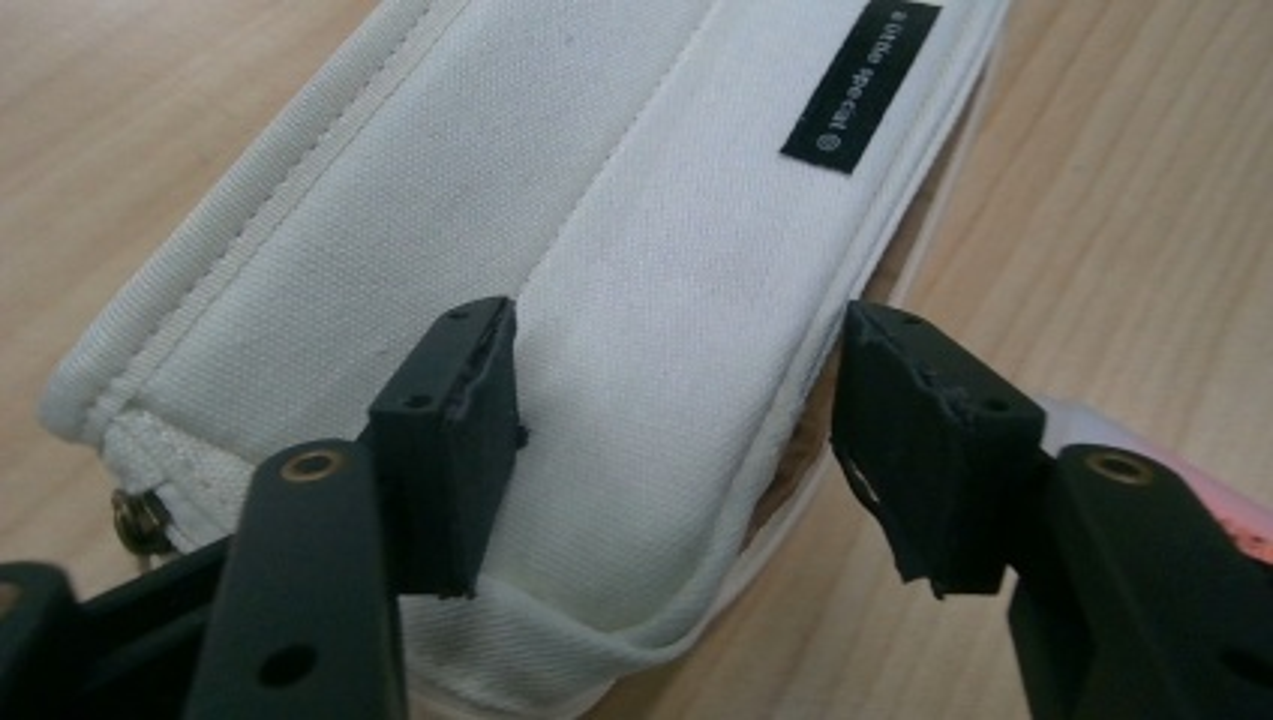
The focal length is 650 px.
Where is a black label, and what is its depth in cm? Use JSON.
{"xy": [851, 100], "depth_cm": 13.3}
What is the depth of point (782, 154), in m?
0.127
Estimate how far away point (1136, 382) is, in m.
0.147
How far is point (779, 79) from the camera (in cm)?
13.5
